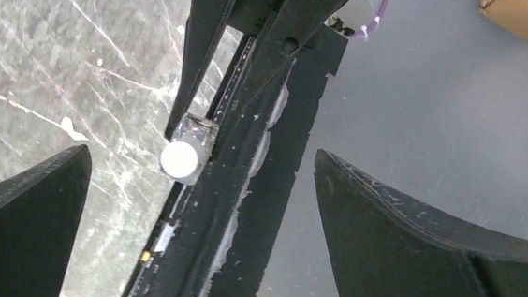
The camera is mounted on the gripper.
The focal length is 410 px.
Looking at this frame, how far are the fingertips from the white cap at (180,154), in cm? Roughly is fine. approx 6 cm
